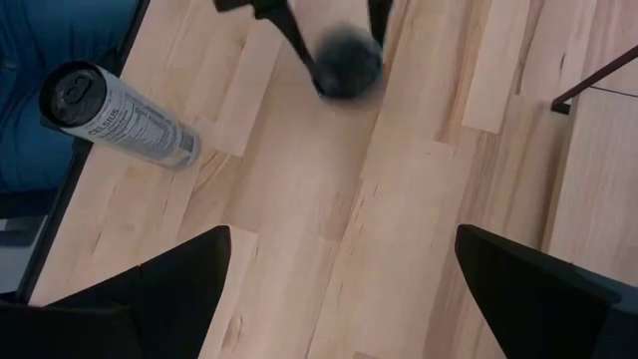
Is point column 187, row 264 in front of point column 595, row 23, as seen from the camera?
yes
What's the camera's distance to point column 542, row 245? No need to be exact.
306 millimeters
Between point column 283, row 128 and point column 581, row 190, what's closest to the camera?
point column 581, row 190
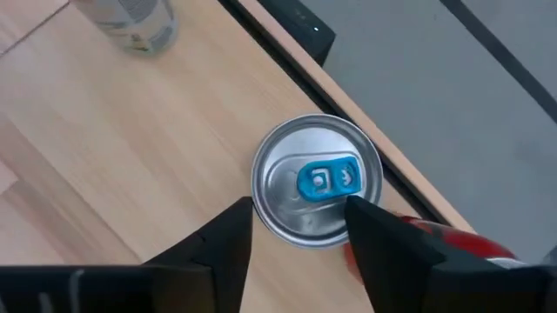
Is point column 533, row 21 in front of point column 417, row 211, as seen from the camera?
no
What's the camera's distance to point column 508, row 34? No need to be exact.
1213 millimeters
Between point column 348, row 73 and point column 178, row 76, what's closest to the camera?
point column 178, row 76
